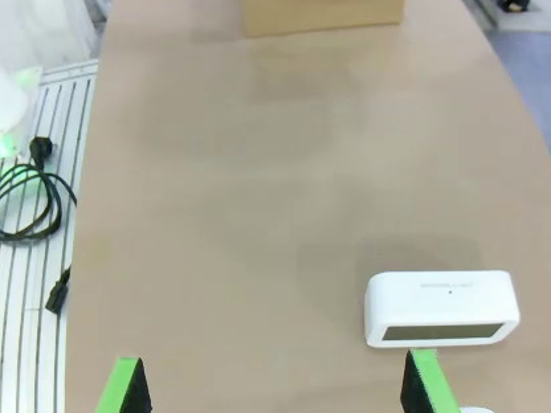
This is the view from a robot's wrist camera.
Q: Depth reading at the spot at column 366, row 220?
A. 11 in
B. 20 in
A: B
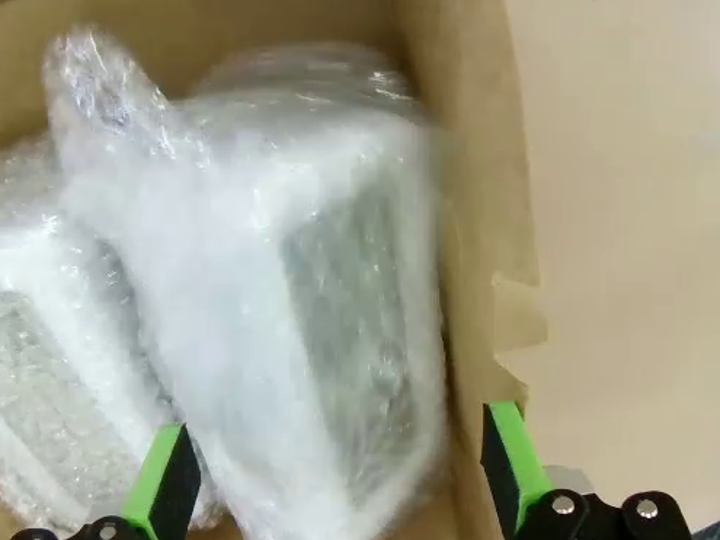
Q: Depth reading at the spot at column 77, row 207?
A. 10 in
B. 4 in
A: B
